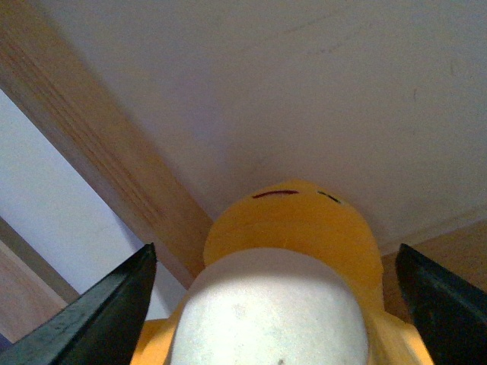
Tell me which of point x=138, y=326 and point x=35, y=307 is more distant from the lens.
point x=35, y=307
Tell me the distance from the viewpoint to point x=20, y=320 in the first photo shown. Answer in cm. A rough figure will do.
Point x=20, y=320 in the first photo shown sits about 37 centimeters away.
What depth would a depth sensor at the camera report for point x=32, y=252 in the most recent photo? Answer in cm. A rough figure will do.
The depth is 40 centimeters.
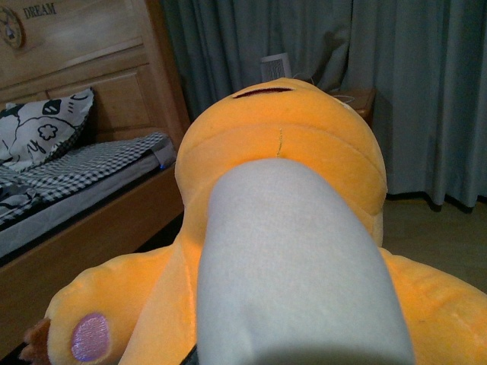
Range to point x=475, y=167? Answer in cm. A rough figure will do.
The depth is 108 centimeters.
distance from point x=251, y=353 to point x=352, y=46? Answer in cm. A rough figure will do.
My estimate is 133 centimeters.
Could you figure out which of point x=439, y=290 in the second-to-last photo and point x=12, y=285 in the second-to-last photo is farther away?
Point x=12, y=285 in the second-to-last photo is further.
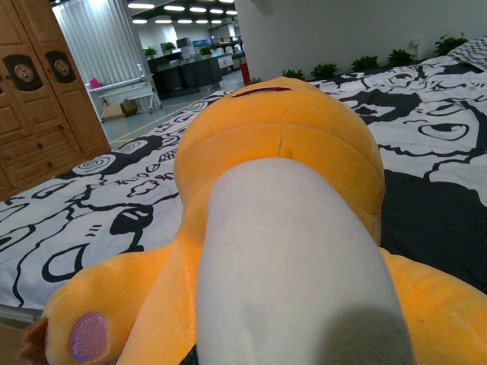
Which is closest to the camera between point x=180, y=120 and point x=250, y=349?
point x=250, y=349
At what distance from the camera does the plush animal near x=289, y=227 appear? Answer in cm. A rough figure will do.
I'd say 10 centimeters.
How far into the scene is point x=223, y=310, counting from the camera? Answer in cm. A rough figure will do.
It's about 9 centimeters away.
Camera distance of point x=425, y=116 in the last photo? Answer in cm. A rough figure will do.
Approximately 61 centimeters.
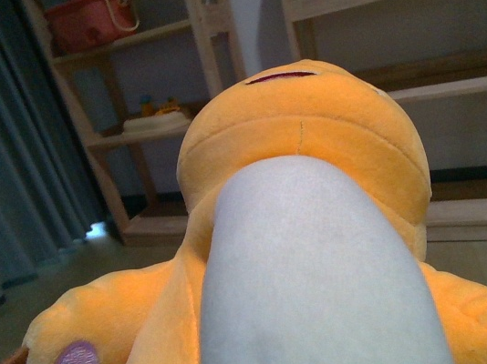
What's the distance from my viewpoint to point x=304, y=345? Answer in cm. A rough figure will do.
Estimated at 8 centimeters.
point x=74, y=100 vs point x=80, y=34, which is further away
Point x=74, y=100 is the farther one.
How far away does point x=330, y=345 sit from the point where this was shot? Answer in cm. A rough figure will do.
Around 8 centimeters.
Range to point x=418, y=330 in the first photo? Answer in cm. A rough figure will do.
About 9 centimeters from the camera.
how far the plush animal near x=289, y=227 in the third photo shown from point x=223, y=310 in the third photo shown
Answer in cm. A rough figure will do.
Roughly 3 centimeters.
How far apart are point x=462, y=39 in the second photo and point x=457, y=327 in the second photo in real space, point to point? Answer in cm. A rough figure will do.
Just about 123 centimeters.
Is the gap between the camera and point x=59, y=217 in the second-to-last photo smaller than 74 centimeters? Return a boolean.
true
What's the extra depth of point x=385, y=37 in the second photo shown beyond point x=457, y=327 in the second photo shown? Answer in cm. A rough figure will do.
Looks like 106 centimeters.
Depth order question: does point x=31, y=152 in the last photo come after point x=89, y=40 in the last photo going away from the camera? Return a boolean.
true
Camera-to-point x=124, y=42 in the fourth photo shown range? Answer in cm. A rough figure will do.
106 centimeters from the camera.
